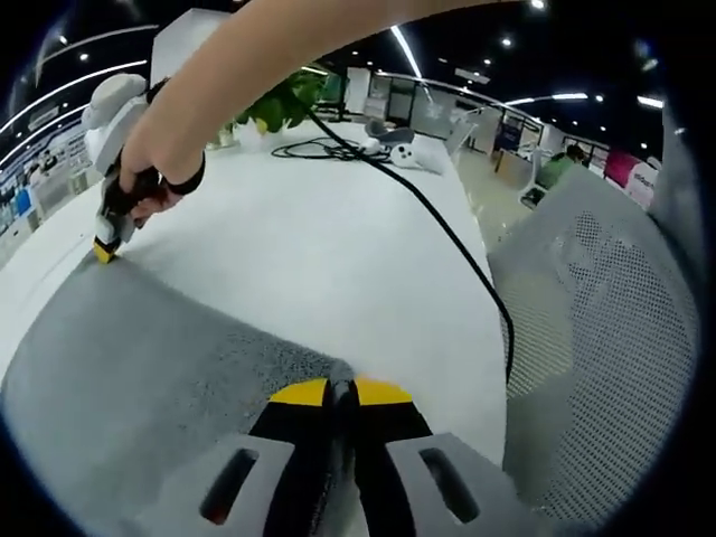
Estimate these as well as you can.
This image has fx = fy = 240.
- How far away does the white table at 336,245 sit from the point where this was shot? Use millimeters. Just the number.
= 230
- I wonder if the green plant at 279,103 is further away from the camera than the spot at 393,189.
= yes
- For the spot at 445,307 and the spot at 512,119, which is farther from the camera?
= spot at 512,119
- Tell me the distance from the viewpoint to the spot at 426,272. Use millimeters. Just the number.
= 214
